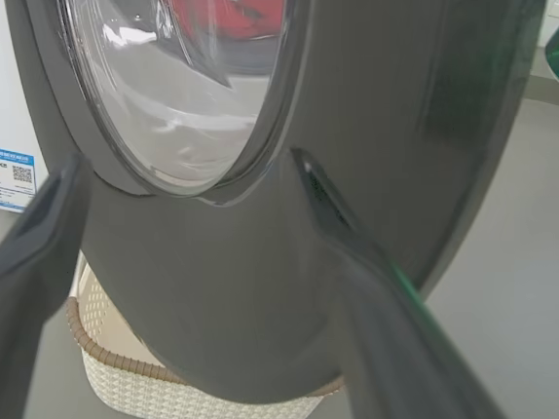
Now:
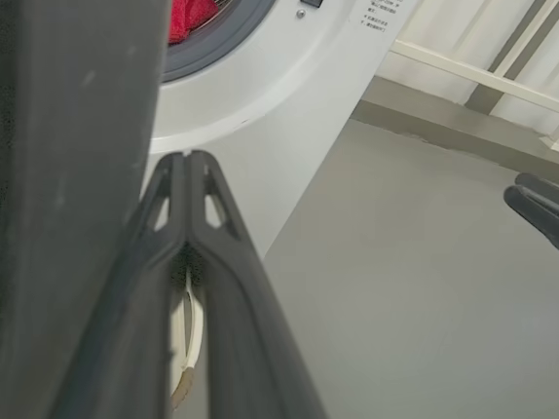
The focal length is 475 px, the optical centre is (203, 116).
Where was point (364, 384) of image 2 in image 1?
[544, 372]
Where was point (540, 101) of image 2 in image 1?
out of view
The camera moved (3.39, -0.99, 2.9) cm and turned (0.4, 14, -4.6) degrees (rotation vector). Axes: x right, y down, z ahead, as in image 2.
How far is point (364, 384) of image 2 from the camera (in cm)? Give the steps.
Same point in image 1: (544, 372)
Lens distortion: too large to triangulate
Depth by eye ≈ 68.7 cm
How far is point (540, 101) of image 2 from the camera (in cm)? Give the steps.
Same point in image 1: out of view, so can't triangulate
Depth by eye ≈ 160.3 cm
